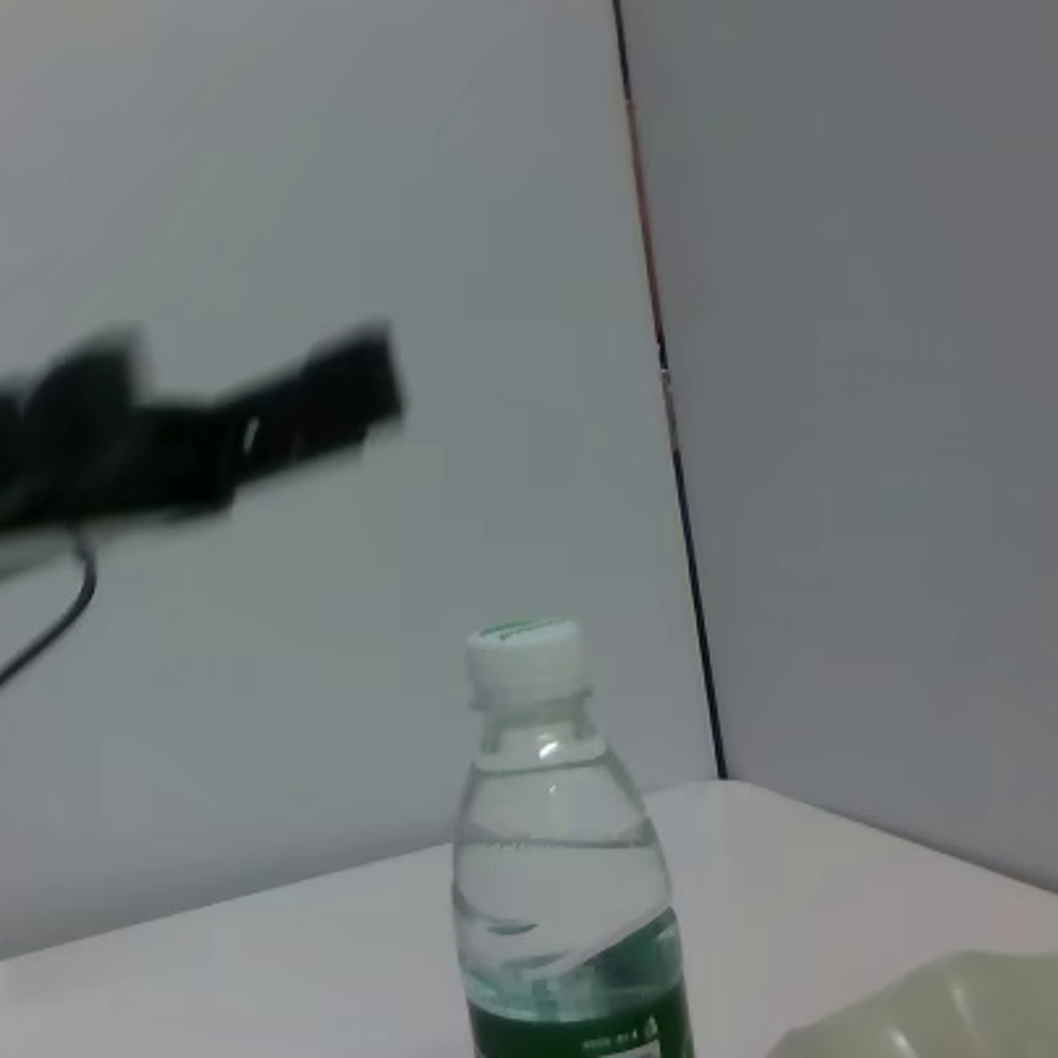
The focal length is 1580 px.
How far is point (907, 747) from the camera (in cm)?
73.6
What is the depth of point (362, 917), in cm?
74.8
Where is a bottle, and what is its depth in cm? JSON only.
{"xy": [559, 868], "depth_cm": 41.9}
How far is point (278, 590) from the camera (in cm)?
82.8
